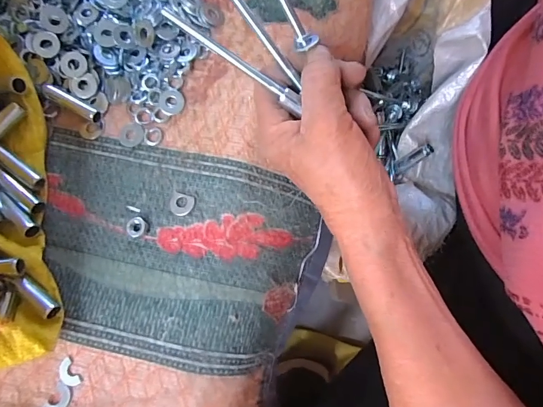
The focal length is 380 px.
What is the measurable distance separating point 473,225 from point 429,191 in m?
0.102

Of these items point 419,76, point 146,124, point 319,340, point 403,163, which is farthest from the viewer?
point 319,340

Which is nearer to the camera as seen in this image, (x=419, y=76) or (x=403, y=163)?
(x=403, y=163)

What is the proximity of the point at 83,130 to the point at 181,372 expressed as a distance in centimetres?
18.6

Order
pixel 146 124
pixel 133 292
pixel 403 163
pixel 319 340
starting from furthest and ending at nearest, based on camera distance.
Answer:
pixel 319 340 → pixel 403 163 → pixel 146 124 → pixel 133 292

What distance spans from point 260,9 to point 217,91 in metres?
0.074

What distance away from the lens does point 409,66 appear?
512 mm

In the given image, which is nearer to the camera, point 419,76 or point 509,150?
point 509,150

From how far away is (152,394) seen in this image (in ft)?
0.765

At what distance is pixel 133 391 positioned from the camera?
0.234 m

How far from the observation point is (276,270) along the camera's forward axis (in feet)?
0.882

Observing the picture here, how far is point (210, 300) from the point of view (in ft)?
0.810

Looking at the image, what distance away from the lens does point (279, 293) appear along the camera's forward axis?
274mm

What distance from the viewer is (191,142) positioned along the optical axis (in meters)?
0.271

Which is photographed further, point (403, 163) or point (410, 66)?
point (410, 66)

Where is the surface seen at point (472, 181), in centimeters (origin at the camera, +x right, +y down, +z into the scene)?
(16.7, -1.9, 31.4)

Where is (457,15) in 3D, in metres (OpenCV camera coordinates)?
(0.181, -0.182, 0.366)

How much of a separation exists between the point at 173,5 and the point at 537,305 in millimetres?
312

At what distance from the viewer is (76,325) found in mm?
245

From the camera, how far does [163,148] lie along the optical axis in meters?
0.274

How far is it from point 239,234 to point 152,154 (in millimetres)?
88

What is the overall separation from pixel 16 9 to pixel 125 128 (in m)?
0.125

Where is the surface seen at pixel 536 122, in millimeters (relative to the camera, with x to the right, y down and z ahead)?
(167, -51, 237)
